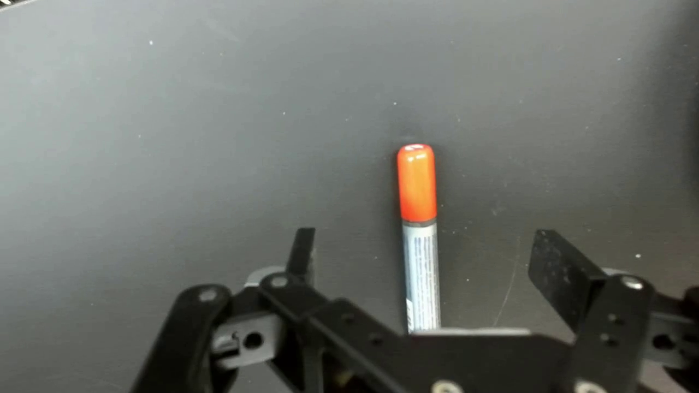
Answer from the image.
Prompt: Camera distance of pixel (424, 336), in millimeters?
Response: 84

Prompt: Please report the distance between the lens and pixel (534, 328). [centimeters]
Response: 24.5

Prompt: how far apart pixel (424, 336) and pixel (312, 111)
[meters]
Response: 0.139

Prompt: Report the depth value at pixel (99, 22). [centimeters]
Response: 18.1

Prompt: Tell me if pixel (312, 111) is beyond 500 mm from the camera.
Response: no

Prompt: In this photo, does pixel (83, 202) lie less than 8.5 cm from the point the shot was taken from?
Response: no

